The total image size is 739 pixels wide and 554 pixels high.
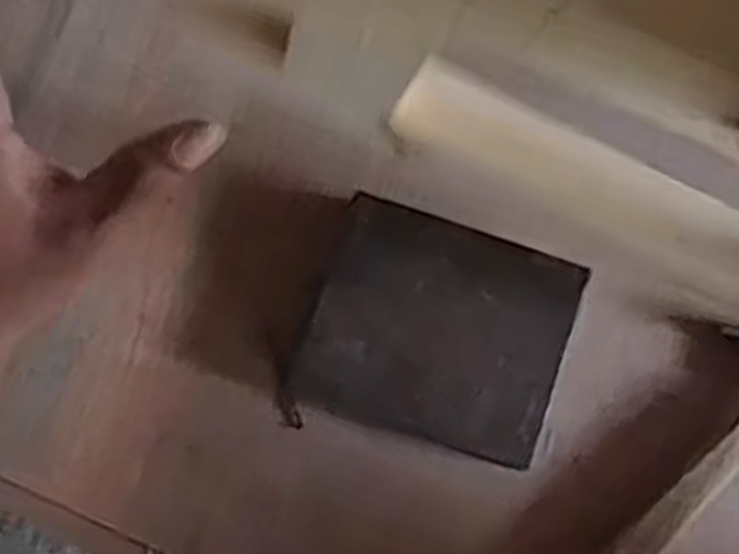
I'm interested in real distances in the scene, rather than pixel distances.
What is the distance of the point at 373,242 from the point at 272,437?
142mm

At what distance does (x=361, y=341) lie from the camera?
64.2 cm

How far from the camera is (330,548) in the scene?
2.121 ft

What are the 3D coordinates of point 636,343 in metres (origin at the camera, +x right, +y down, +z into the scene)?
(0.175, 0.043, 0.668)

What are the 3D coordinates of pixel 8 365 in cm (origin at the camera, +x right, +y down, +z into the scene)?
(-24.4, 6.0, 67.1)

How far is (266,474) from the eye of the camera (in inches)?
25.49

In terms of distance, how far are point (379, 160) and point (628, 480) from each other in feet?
0.869

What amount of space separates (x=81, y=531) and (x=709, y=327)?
1.417ft

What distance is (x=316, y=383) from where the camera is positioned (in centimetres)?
64.2

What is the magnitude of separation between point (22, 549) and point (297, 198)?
1.010 m

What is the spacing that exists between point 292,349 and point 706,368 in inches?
10.56

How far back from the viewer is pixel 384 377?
641 mm

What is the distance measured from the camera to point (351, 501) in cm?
65.1

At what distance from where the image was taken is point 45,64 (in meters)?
0.706

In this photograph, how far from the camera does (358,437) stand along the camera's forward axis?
0.648 metres

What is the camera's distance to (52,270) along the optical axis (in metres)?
0.334

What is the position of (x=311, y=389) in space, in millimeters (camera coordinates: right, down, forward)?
(-37, 72, 642)

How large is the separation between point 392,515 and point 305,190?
221 mm
